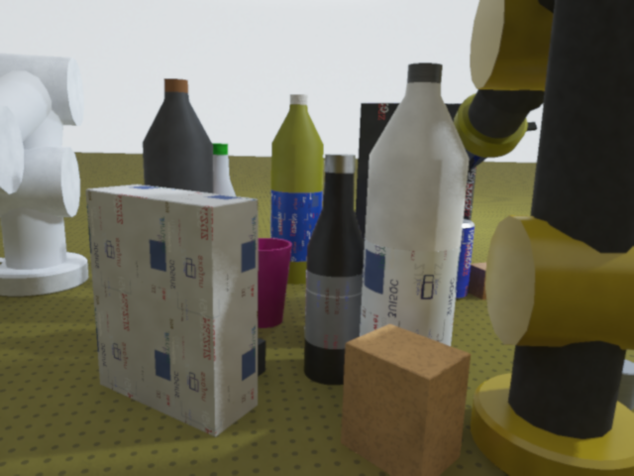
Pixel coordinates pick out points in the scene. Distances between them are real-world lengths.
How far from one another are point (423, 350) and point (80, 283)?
60.5 cm

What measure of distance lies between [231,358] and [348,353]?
0.101 metres

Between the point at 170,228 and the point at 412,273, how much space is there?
20.5cm

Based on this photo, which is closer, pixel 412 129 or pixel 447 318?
pixel 412 129

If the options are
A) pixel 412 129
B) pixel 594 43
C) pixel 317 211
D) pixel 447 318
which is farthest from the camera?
pixel 317 211

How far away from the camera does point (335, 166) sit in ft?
1.473

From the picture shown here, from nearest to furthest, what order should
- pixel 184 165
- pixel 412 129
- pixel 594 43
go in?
pixel 594 43
pixel 412 129
pixel 184 165

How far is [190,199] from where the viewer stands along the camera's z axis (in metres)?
0.382

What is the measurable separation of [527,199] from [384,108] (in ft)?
4.774

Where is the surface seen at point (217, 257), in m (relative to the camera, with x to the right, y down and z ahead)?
(-0.077, 0.015, 0.365)

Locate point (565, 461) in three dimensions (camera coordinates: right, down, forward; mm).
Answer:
(173, 156, 329)

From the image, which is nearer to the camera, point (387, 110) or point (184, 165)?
point (184, 165)

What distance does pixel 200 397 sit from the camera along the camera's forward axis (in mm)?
394

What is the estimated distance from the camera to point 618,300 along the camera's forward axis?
12.40 inches

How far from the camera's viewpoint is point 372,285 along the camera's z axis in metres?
0.430

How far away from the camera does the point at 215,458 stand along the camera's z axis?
36.9cm

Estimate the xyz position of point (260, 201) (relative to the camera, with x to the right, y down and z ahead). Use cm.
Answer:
(-20.8, -13.2, 172.6)

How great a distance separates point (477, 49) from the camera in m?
0.473

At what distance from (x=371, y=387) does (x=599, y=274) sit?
177 millimetres

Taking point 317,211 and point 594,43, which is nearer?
point 594,43

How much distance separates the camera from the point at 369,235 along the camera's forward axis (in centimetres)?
42.9

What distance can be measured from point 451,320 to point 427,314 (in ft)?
0.117

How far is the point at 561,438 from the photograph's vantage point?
0.350 m
